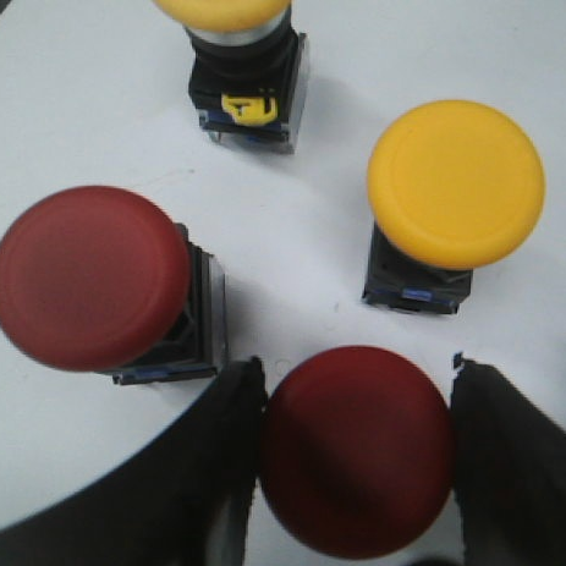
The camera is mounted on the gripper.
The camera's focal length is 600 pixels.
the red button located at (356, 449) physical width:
0.037 m
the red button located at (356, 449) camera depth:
0.112 m
